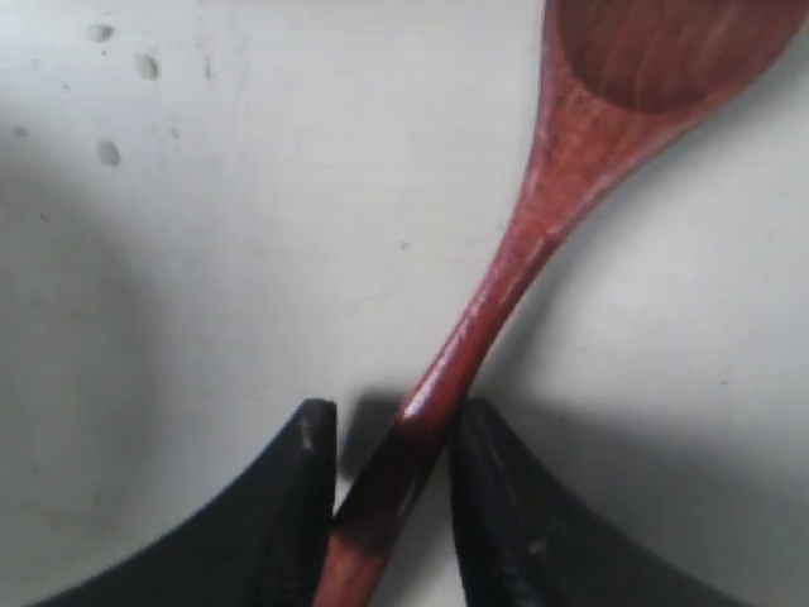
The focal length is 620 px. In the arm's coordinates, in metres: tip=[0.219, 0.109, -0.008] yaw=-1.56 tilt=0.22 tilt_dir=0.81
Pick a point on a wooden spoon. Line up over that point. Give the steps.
Wooden spoon: at (636, 70)
Spot straight below the gripper: (400, 443)
Error right in the picture ≈ 0.037 m
Error up in the picture ≈ 0.069 m
Picture right, in the arm's axes = (cos(yaw), sin(yaw)) = (cos(-1.56), sin(-1.56)) = (0.011, -1.000)
Picture up, in the arm's axes = (-sin(yaw), cos(yaw)) = (1.000, 0.011)
Move = error right × picture right + error up × picture up = 0.037 × (0.011, -1.000) + 0.069 × (1.000, 0.011) = (0.069, -0.036) m
Target = tip + move = (0.219, 0.109) + (0.069, -0.036) = (0.288, 0.073) m
Length of the move = √(0.069² + (-0.036)²) = 0.078 m
Lined up already (within 0.02 m)? 0.078 ≥ 0.02, so no
